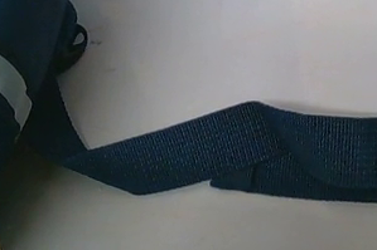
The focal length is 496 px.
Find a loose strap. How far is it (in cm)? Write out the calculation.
Location: (342, 157)
Edge pixels: (268, 193), (276, 108)
Apparent span = √((276 - 268)² + (193 - 108)²) = 85 px
Actual span ≈ 3.2 cm
Distance from the camera = focal length · actual span / apparent span = 496 · 3.2 / 85 = 18.7 cm
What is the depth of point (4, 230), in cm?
19.1
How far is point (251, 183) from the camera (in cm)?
18.5
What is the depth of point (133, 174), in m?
0.188
